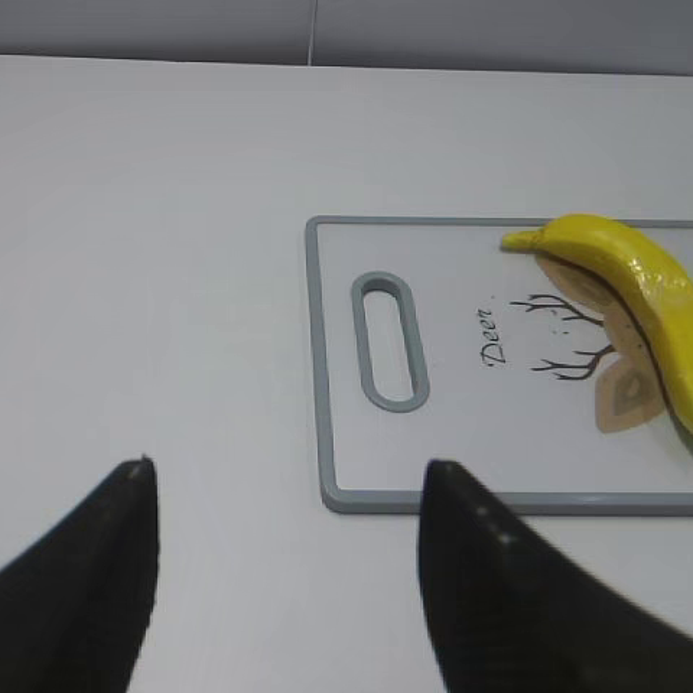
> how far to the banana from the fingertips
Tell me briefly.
About 382 millimetres straight-line.
